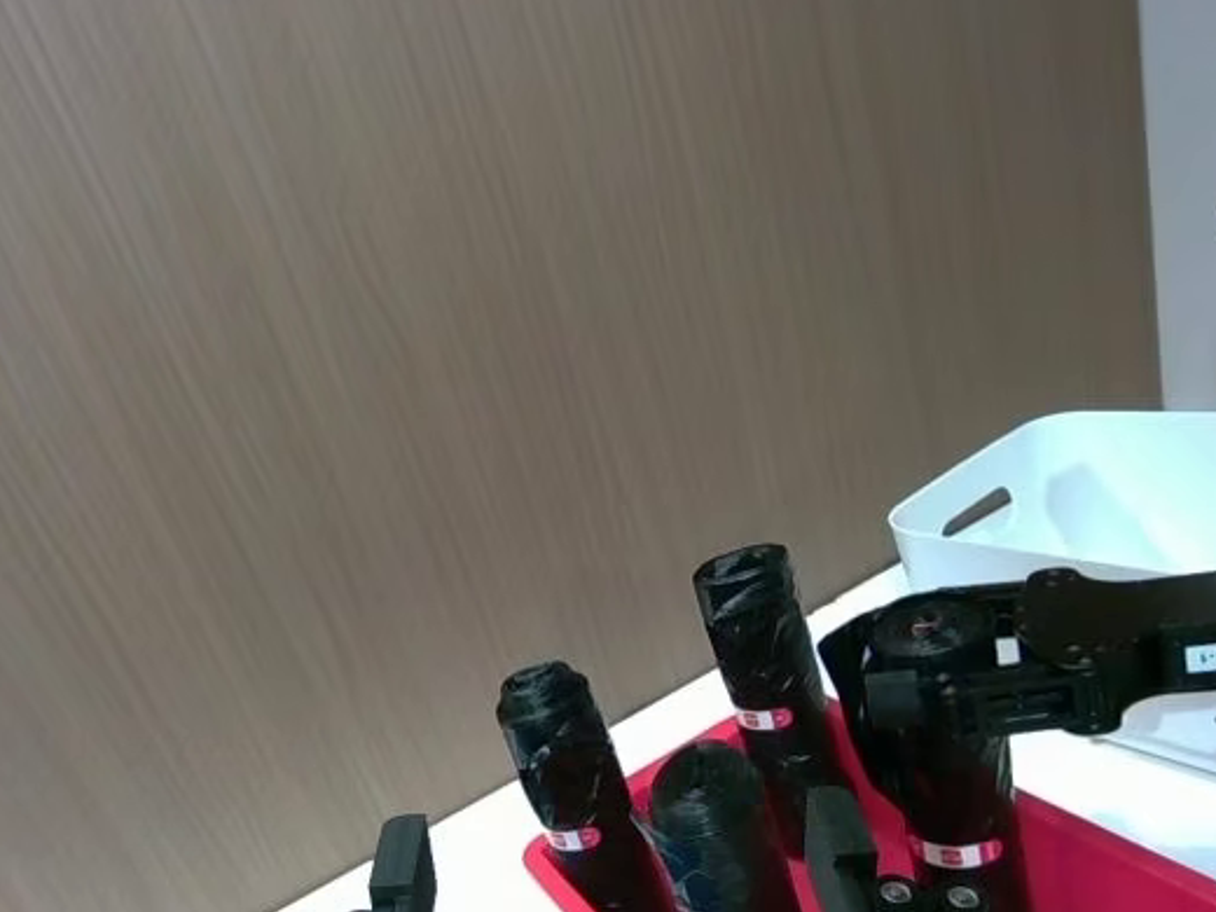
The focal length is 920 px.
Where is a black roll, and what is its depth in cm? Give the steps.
Location: (719, 880)
Edge pixels: (679, 911), (792, 878)
Size in the image = √((792 - 679)² + (911 - 878)²) = 118 px
Real size ≈ 3.9 cm
Depth = focal length × real size / size in the image = 920 × 3.9 / 118 = 30.4 cm
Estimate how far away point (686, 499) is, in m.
0.650
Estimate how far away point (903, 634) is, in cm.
33.7
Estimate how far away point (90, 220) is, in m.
0.461
